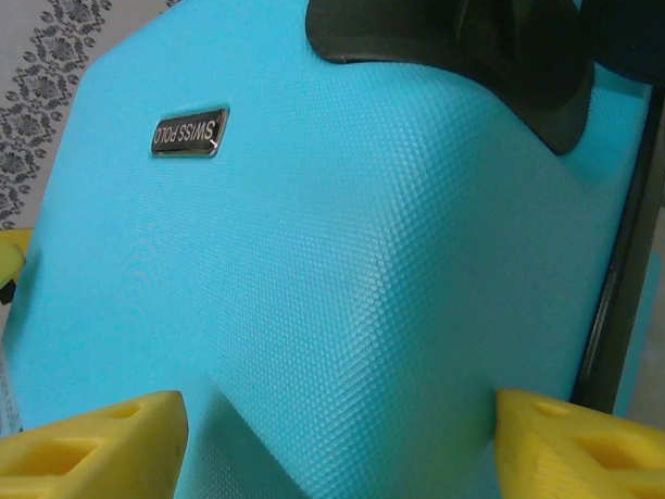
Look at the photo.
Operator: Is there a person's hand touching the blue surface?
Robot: No, none is visible.
Operator: Estimate depth: point 53,357.
Robot: 19.2cm
Operator: How much distance separates the camera from point 506,227?
Robot: 9.0cm
Operator: From the camera, how far is the metal badge at 189,132?
Robot: 14.1cm
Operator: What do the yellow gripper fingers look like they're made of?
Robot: They look like they're made of molded or printed plastic.
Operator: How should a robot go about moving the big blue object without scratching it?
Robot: Grip it gently and avoid dragging anything hard across its textured surface.
